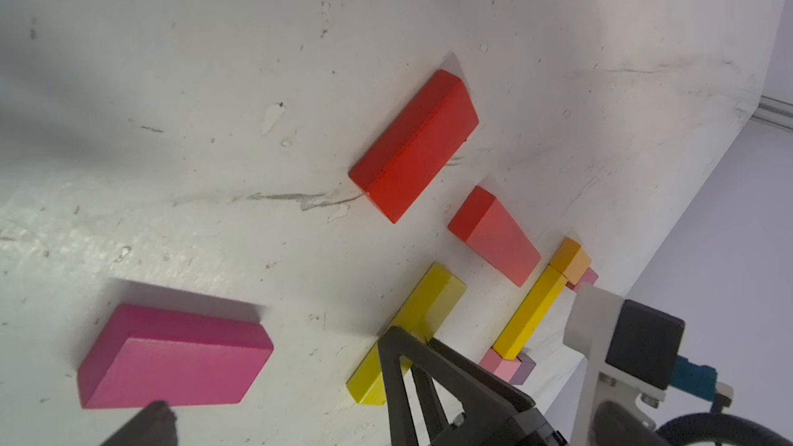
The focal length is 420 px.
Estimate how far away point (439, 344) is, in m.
0.263
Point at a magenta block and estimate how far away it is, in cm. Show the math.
Location: (164, 355)
Edges: (174, 311), (175, 405)
Size in pixels = √((175 - 174)² + (405 - 311)²) = 94 px
Physical size ≈ 3.3 cm
Distance from the camera = focal length × physical size / size in pixels = 420 × 3.3 / 94 = 14.7 cm
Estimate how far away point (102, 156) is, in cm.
11.6
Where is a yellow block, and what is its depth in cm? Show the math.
Location: (544, 293)
Edges: (501, 356), (558, 271)
Size in pixels = √((558 - 501)² + (356 - 271)²) = 102 px
Physical size ≈ 8.9 cm
Distance from the camera = focal length × physical size / size in pixels = 420 × 8.9 / 102 = 36.6 cm
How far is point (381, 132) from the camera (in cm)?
17.9
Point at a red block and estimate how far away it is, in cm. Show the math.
Location: (412, 151)
Edges: (370, 200), (465, 88)
Size in pixels = √((465 - 370)² + (200 - 88)²) = 147 px
Physical size ≈ 6.0 cm
Distance from the camera = focal length × physical size / size in pixels = 420 × 6.0 / 147 = 17.1 cm
